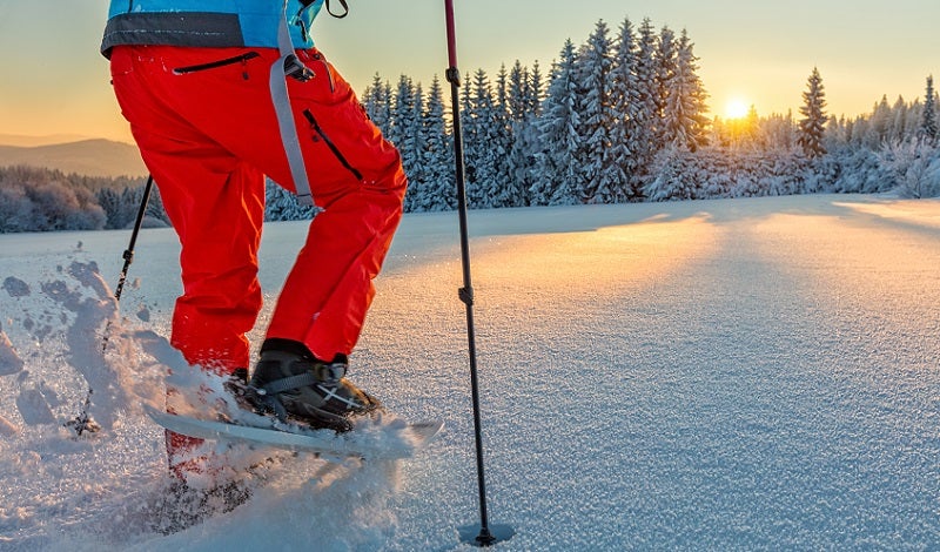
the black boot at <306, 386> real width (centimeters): 13.9
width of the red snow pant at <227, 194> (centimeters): 52.9
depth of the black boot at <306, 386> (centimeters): 197.4
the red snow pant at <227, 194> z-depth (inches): 83.3
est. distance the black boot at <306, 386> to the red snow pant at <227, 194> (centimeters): 51.2
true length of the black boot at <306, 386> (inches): 11.1
